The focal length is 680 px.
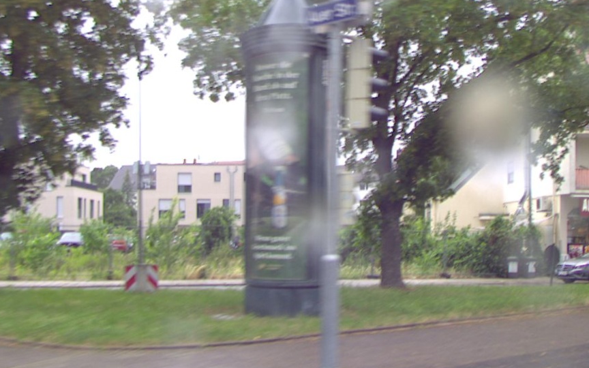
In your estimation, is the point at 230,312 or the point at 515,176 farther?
the point at 515,176

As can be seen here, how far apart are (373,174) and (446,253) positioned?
664 inches

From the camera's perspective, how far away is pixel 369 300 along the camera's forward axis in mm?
12838

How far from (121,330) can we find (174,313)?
172 cm

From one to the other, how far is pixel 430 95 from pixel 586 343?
9.30 metres

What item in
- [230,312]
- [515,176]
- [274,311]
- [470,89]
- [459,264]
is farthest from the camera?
[515,176]

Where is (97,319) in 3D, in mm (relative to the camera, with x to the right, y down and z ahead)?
(-2846, 1889, 9626)

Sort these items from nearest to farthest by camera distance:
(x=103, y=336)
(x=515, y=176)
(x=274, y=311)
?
(x=103, y=336)
(x=274, y=311)
(x=515, y=176)

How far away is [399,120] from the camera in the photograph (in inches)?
640

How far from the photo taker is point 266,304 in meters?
10.3

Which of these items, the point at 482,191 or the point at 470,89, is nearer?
the point at 470,89

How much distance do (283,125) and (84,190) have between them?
71.6m

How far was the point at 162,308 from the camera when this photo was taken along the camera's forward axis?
11.4 meters

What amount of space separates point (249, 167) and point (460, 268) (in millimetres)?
21823

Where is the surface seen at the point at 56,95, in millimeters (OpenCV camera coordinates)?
(-4529, -1627, 12998)

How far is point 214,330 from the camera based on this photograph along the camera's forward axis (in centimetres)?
829

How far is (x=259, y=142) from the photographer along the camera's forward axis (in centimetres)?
1058

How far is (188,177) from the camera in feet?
257

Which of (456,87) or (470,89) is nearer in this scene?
(456,87)

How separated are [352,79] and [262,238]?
468 cm

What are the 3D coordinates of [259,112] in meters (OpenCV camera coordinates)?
(-0.55, -1.08, 10.72)

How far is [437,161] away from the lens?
1718cm

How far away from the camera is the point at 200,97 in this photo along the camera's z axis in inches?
655
